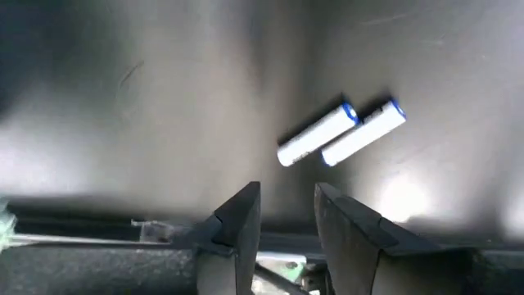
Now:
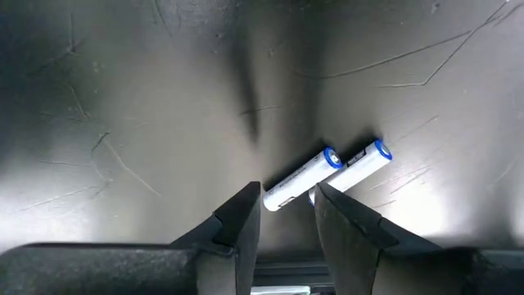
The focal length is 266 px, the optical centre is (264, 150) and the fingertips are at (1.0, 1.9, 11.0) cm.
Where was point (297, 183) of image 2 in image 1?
[313, 137]
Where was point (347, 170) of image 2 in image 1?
[362, 127]
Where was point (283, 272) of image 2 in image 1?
[282, 241]
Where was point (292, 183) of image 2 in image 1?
[308, 136]
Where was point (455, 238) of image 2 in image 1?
[445, 225]
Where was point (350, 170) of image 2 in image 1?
[364, 127]
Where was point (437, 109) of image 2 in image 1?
[454, 73]
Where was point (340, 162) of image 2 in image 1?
[357, 117]
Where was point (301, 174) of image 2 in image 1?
[317, 128]
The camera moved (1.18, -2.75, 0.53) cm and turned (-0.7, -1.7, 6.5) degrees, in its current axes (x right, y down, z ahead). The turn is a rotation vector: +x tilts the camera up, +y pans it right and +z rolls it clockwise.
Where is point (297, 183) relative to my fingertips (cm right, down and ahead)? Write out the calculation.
Same point in image 1: (313, 137)
Lens distortion: small
Without the rotation = (313, 137) rotated by (0.7, 1.7, -6.5) degrees = (319, 128)
Shift in y = 128 - 183 = -55 px
Pixels from centre = 128 - 150 = -22 px
Depth = (focal length * move down - pixels from centre * move ahead) / shift = (266 * (-2.75) - (-22) * 0.53) / (-55) = (-731.5 - (-11.66)) / (-55) = -719.84 / (-55) = 13.1 cm
Right of the camera = (x - centre x) * depth / focal length = (297 - 264) * 13.1 / 266 = 1.6 cm
Down from the camera = (y - centre y) * depth / focal length = (183 - 150) * 13.1 / 266 = 1.6 cm
From the fingertips = (right, down, depth) - fingertips = (1.6, 1.6, 13.1) - (1.0, 1.9, 11.0) = (0.6, -0.3, 2.1) cm
Is that point where the fingertips would close? no
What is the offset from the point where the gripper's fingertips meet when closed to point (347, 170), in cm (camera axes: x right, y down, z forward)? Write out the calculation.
Same point in image 1: (362, 127)
Lens distortion: small
Without the rotation = (362, 127) rotated by (0.7, 1.7, -6.5) degrees = (368, 112)
Shift in y = 112 - 170 = -58 px
Pixels from centre = 112 - 150 = -38 px
Depth = (focal length * move down - pixels from centre * move ahead) / shift = (266 * (-2.75) - (-38) * 0.53) / (-58) = (-731.5 - (-20.14)) / (-58) = -711.36 / (-58) = 12.3 cm
Right of the camera = (x - centre x) * depth / focal length = (347 - 264) * 12.3 / 266 = 3.8 cm
Down from the camera = (y - centre y) * depth / focal length = (170 - 150) * 12.3 / 266 = 0.9 cm
From the fingertips = (right, down, depth) - fingertips = (3.8, 0.9, 12.3) - (1.0, 1.9, 11.0) = (2.8, -1.0, 1.3) cm
Is that point where the fingertips would close? no
